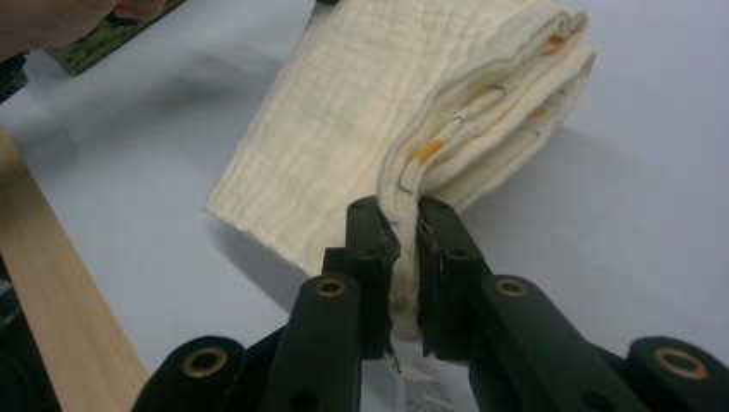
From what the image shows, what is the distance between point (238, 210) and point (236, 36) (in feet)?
0.648

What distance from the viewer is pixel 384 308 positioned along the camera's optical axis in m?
0.079

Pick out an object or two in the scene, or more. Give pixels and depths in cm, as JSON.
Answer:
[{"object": "cloth", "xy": [361, 112], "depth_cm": 15.6}, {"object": "white tag", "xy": [430, 395], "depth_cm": 11.2}]

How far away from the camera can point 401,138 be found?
0.351ft

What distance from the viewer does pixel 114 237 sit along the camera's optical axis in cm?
21.5

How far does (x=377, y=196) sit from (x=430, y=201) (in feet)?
0.049

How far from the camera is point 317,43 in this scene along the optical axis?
0.181 metres

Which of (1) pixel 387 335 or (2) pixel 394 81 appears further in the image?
(2) pixel 394 81

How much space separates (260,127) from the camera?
0.177m

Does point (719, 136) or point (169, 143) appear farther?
point (169, 143)

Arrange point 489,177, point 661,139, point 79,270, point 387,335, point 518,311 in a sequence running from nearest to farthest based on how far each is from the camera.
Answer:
point 518,311
point 387,335
point 489,177
point 661,139
point 79,270

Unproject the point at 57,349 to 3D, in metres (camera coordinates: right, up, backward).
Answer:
(-0.169, -0.079, -0.205)

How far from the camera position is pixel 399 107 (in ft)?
0.481

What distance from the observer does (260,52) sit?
0.912 ft

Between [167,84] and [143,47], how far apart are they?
7.4 cm

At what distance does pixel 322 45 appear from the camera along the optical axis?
0.178 metres

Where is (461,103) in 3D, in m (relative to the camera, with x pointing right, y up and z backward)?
(0.029, 0.030, -0.111)

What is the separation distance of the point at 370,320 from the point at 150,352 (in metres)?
0.144
